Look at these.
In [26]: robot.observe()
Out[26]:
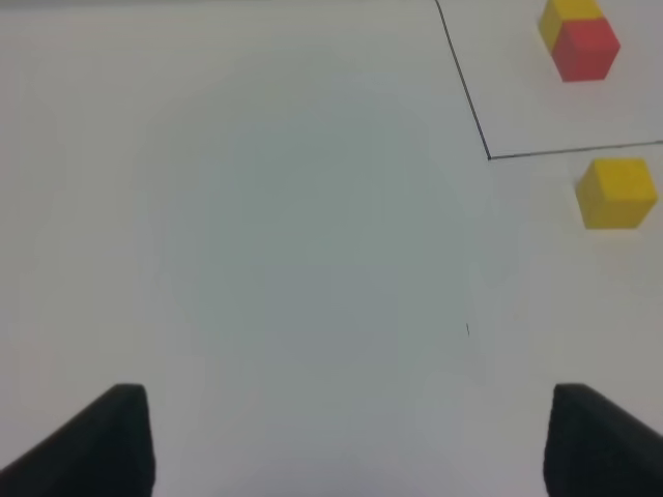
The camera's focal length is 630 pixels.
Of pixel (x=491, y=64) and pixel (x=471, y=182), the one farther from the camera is pixel (x=491, y=64).
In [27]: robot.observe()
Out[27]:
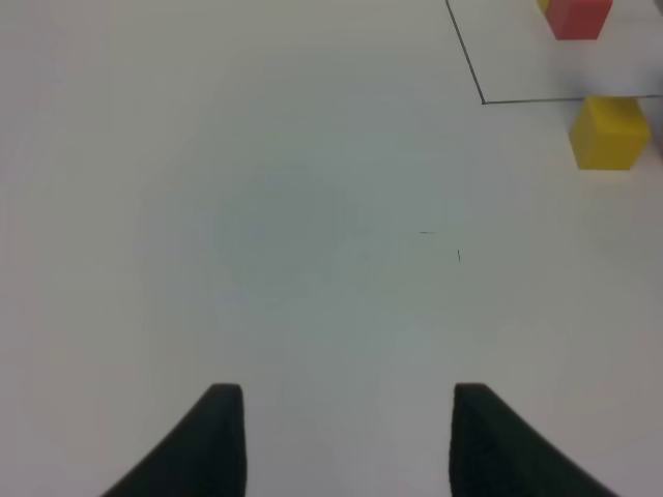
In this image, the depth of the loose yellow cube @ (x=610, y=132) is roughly 386mm.
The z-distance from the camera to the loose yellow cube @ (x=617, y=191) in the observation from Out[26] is 391mm.
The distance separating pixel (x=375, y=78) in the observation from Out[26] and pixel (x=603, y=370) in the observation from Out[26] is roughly 282mm.
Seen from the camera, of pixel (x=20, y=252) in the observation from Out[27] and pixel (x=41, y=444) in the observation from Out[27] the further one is pixel (x=20, y=252) in the observation from Out[27].
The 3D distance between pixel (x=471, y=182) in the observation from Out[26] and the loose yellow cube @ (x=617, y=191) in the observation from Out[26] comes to 92mm.
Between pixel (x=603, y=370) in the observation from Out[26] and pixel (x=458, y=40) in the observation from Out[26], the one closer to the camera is pixel (x=603, y=370) in the observation from Out[26].
